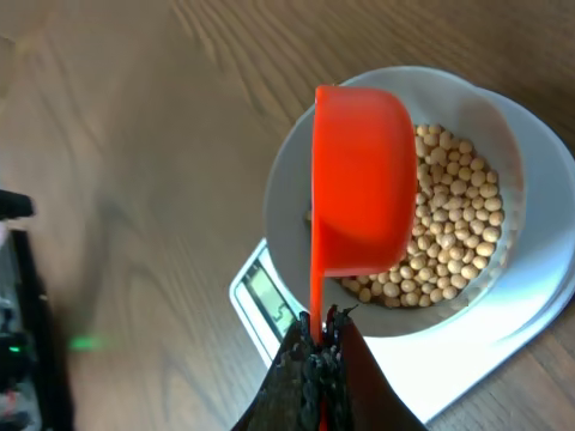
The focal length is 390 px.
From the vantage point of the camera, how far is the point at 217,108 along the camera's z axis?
1.228ft

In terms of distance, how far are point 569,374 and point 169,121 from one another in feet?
1.300

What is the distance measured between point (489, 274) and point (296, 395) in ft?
0.367

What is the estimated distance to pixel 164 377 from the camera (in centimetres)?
35.1

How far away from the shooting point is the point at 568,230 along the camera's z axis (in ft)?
0.516

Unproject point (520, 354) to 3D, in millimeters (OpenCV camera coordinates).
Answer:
(120, 72, 191)

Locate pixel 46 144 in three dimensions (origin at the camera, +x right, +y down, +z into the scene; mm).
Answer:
(-364, -108, 607)

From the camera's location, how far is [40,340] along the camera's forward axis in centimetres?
47.4

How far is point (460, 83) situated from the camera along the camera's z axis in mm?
150

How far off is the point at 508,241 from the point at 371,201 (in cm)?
6.4

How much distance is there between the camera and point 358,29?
0.952ft

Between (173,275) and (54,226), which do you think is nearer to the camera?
(173,275)

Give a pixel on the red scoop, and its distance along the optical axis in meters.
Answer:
[363, 180], 0.102 meters

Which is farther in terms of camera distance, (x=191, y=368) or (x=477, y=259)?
(x=191, y=368)

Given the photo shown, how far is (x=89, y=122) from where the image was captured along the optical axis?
53.1cm

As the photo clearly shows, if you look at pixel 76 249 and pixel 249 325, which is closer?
pixel 249 325

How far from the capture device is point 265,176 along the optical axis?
12.62 inches

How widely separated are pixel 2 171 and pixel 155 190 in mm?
458
